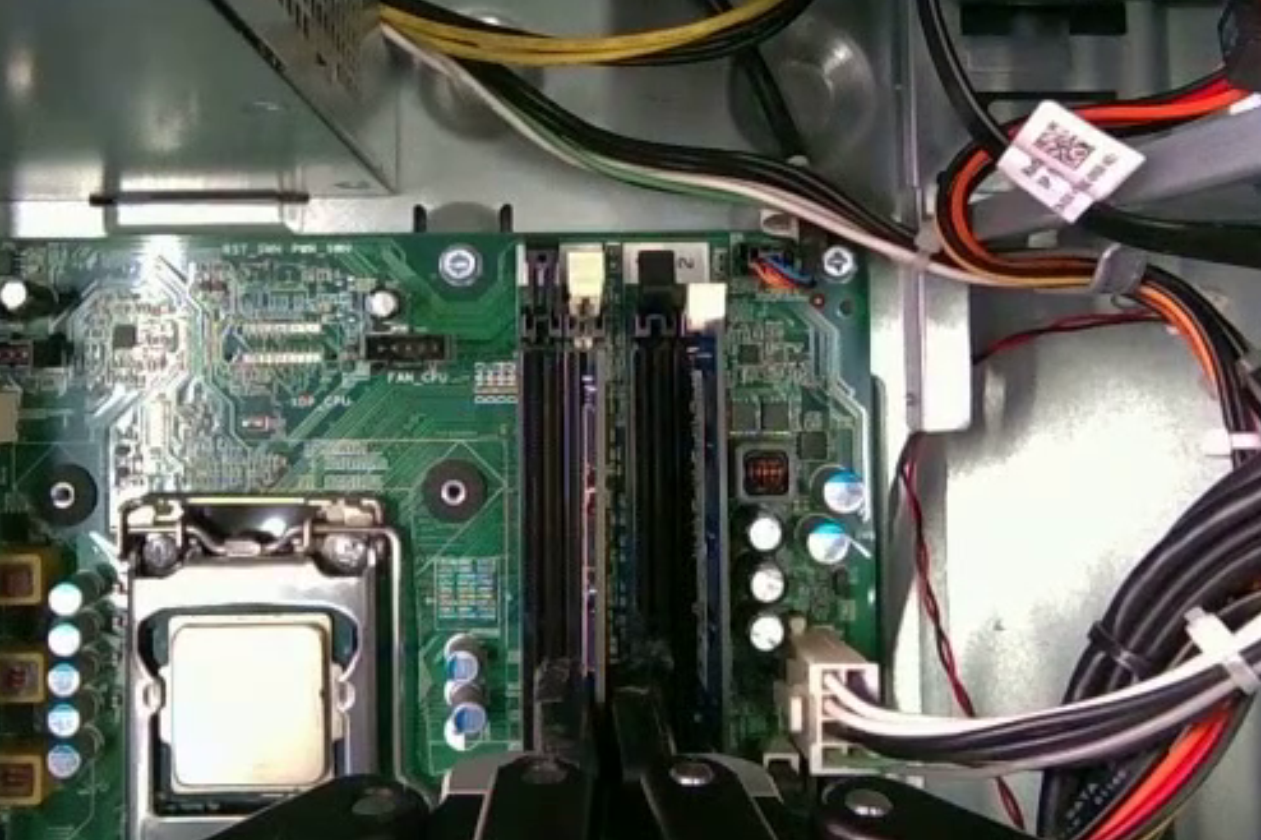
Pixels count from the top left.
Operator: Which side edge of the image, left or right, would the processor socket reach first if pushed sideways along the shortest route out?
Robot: Left.
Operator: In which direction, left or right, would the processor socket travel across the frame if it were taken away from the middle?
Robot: Left.
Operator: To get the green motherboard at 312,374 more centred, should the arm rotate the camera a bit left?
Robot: Yes.
